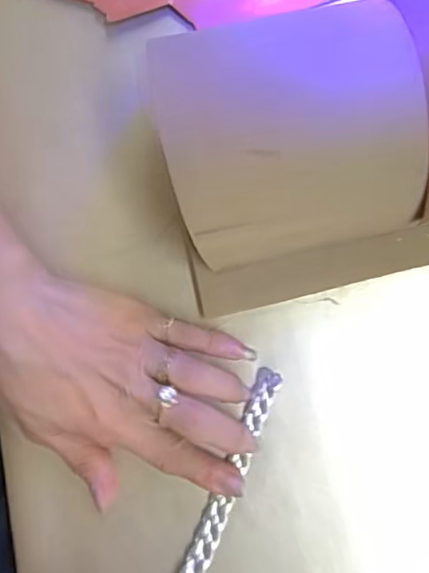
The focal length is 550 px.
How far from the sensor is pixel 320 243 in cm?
30.4

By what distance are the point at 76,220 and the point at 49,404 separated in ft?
0.35

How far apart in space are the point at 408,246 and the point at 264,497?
0.517ft

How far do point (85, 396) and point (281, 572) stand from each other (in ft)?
0.46

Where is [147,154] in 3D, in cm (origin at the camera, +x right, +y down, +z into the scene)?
(-4.1, -8.3, 33.5)

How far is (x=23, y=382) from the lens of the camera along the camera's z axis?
0.29 m

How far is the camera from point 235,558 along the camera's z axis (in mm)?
315

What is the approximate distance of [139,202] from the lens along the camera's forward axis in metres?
0.33

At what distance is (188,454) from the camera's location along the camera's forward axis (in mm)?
310

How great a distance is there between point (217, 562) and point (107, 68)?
28.9 centimetres

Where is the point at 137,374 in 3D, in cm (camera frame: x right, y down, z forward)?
(-3.7, 4.1, 29.3)

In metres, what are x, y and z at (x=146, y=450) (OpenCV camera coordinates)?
(-0.033, 0.081, 0.309)

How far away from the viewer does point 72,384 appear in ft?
0.96

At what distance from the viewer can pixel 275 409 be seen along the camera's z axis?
0.32 metres

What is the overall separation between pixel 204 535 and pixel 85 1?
0.32 metres

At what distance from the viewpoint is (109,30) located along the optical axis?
0.34 metres

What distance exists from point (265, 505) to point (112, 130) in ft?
0.77

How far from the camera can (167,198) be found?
0.33m
